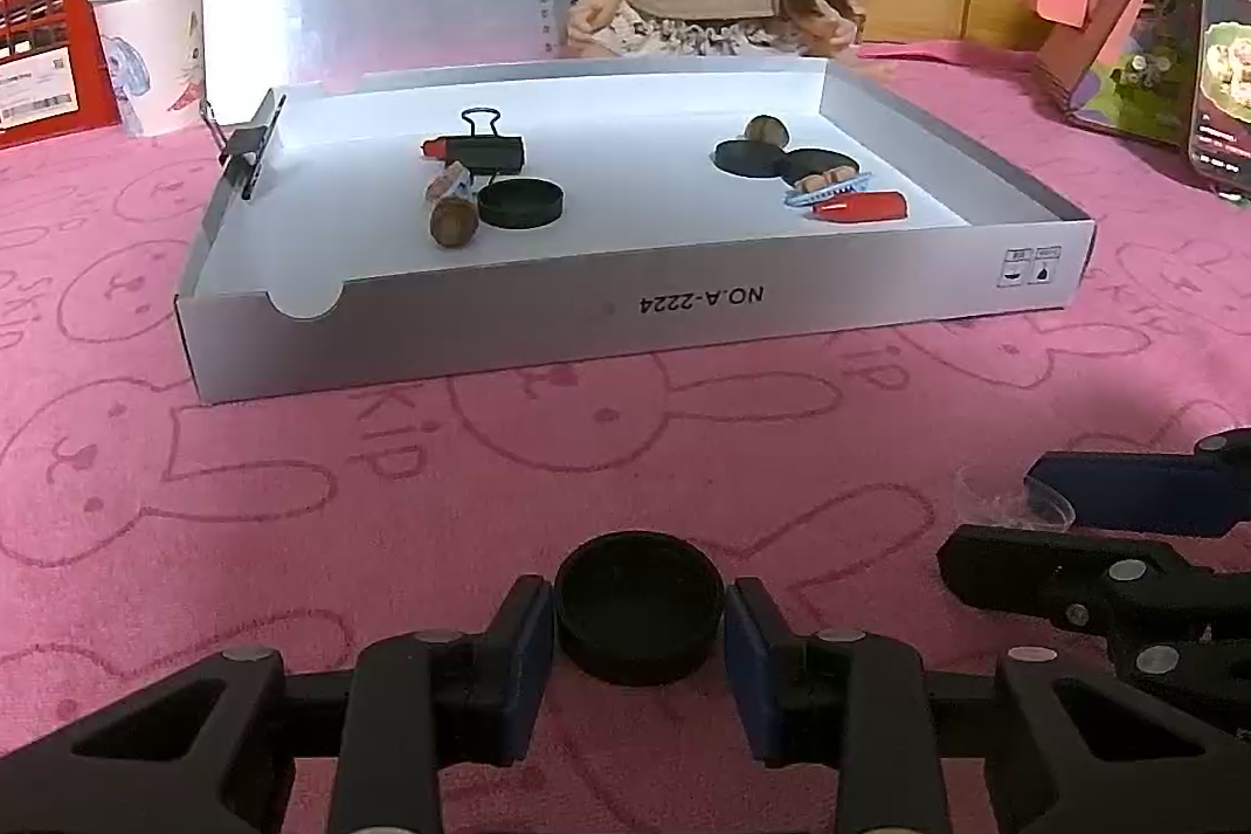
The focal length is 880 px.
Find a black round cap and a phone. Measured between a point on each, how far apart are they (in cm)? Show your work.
Black round cap: at (638, 597), depth ≈ 16.7 cm
Phone: at (1243, 132), depth ≈ 41.6 cm
Gap in the image plane ≈ 40.7 cm
Depth gap = 41.6 − 16.7 = 24.9 cm
Total distance = √(gap in the image plane² + depth gap²) = √(40.7² + 24.9²) = 47.7 cm
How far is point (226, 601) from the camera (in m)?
0.171
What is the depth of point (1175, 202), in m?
0.411
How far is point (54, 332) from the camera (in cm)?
25.6
